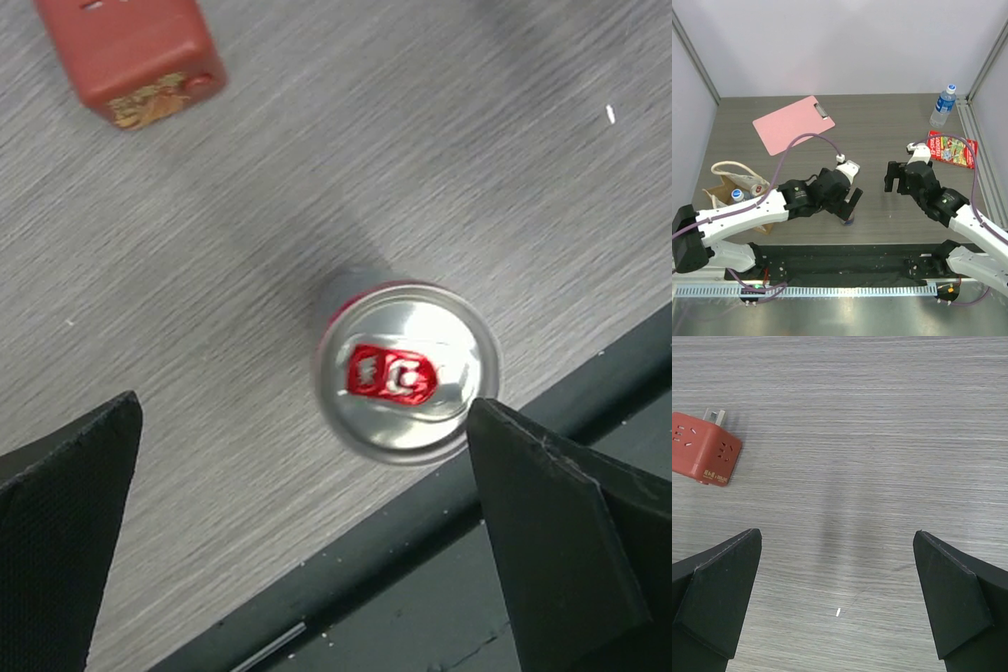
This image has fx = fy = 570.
1. camera to the small reddish-brown box at (126,51) distance pls
(Unit: millimeters)
It's 209 millimetres away.
2. Camera-wise, pixel (216,334) or pixel (489,394), which is closer?
Pixel (489,394) is nearer the lens.
3. How far is pixel (510,642) from where the picture was taken? (Unit: millimeters)
Approximately 313 millimetres.
4. How far do you reckon pixel (489,394) is from the small reddish-brown box at (126,51)? (Unit: millimeters)
Roughly 180 millimetres.
5. At what distance from the camera does pixel (426,155) appear? (Unit: millimeters)
Depth: 275 millimetres.
6. What distance is pixel (198,203) from the camera at? (Unit: millimeters)
Looks like 273 millimetres.
